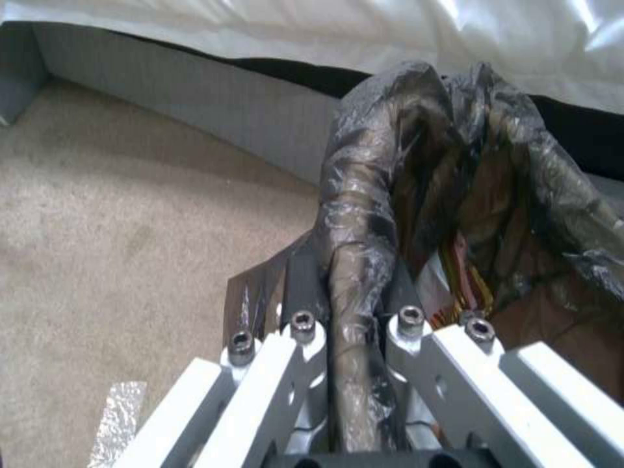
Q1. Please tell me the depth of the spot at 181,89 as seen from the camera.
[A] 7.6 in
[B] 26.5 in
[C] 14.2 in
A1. B

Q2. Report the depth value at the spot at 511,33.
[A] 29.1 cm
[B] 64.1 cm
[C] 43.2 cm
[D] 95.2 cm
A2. C

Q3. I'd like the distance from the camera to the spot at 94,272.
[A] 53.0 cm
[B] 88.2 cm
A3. A

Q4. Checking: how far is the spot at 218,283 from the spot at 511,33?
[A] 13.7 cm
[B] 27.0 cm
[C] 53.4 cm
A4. C

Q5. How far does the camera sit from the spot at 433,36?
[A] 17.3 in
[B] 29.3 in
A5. A

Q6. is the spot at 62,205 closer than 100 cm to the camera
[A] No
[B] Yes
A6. B

